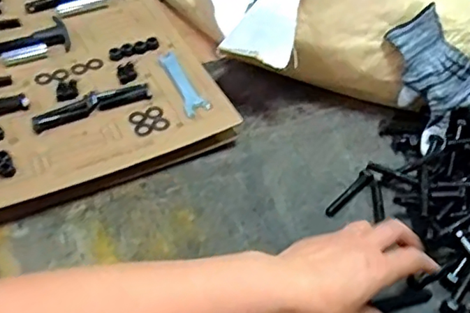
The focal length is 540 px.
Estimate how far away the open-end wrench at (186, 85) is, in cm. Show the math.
Opposite edges: (168, 52), (199, 111)
True size across the line of sight: about 7.9 cm
Size in the image = sqrt((199 - 168)^2 + (111 - 52)^2) = 67 px
Distance = focal length * true size / size in the image = 540 * 7.9 / 67 = 63.7 cm
